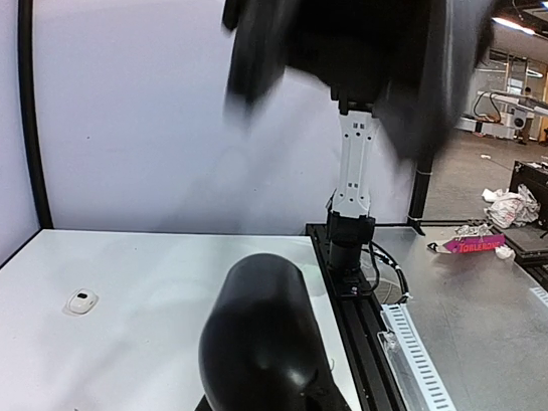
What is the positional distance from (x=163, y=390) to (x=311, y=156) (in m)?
0.604

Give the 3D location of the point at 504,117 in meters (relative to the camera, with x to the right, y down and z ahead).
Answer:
(0.577, -0.221, 0.713)

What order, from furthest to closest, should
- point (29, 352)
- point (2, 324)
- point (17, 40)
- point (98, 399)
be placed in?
point (17, 40) > point (2, 324) > point (29, 352) > point (98, 399)

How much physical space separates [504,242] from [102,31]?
44.20 inches

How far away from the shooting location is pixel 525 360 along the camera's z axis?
41.5cm

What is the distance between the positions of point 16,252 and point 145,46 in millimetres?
598

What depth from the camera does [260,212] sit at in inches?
33.96

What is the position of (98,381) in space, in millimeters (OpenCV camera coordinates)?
(-237, 239, 383)

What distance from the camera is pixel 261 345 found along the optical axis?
7.4 centimetres

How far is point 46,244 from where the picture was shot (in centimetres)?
71.3

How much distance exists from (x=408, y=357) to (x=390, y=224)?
18.94 inches

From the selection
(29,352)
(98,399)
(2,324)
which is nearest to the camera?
(98,399)

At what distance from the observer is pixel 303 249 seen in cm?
75.7

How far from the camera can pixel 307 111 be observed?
0.776 m

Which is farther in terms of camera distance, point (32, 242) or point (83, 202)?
point (83, 202)

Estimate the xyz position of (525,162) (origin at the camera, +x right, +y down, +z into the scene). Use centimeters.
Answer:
(251.7, -43.4, 280.4)

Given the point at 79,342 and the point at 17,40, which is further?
the point at 17,40

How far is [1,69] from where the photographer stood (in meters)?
0.591

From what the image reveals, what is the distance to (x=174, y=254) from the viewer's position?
28.03 inches

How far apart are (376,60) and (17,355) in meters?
0.586

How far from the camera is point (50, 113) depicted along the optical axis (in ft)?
2.418

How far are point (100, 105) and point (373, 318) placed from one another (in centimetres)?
75.5

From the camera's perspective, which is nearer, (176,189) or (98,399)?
(98,399)
